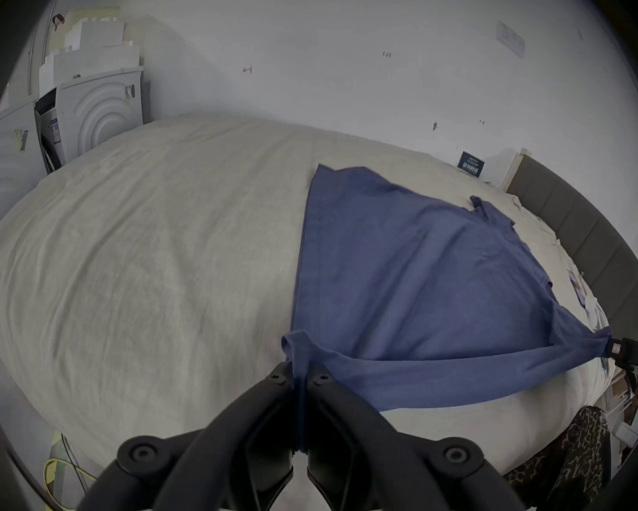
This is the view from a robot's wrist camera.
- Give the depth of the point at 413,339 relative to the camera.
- 193 mm
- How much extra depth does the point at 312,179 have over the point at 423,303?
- 167 mm
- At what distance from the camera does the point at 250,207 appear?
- 302 mm
